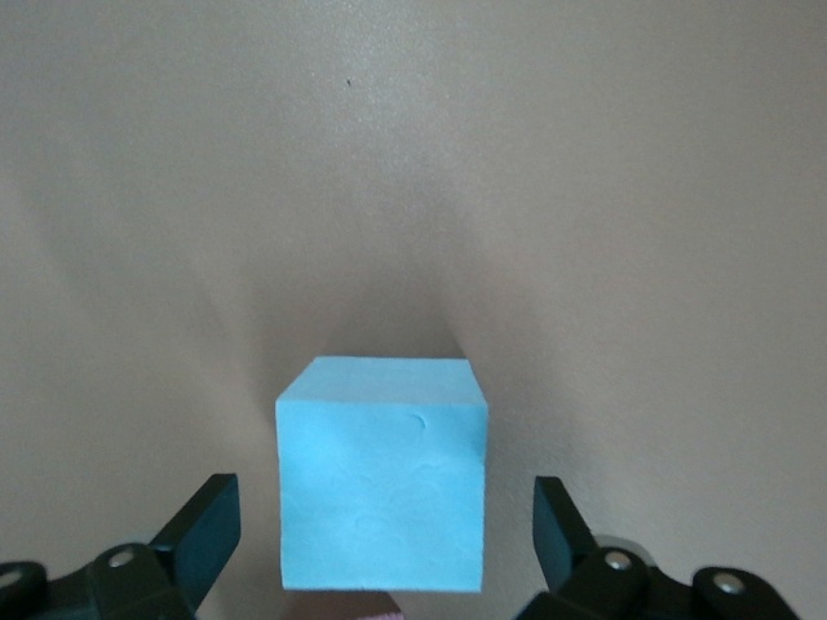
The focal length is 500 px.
Estimate the distance between the camera and the blue block. 0.147 metres.
Could you tell me whether the blue block would fit into a gap 0.03 metres wide? No.
